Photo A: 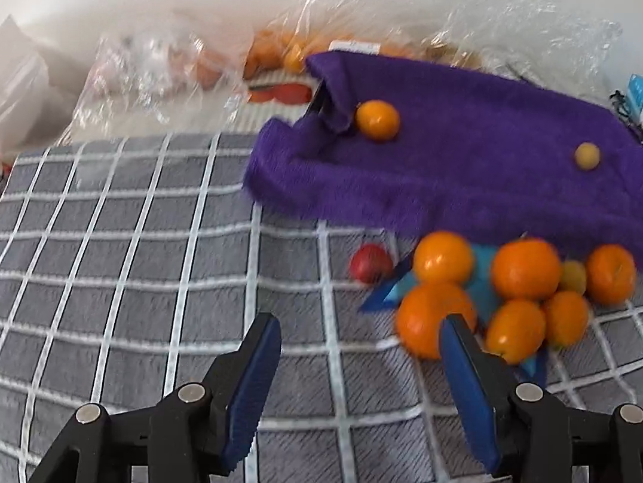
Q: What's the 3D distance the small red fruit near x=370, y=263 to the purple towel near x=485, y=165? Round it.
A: About 0.15m
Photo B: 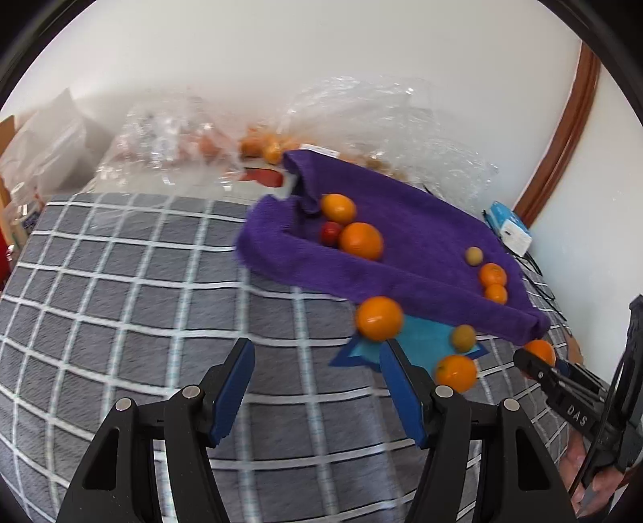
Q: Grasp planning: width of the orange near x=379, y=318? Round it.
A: About 0.03m
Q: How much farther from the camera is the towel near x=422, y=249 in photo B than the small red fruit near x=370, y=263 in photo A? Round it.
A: 0.08m
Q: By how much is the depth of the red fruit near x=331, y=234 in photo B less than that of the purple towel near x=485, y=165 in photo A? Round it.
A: 0.07m
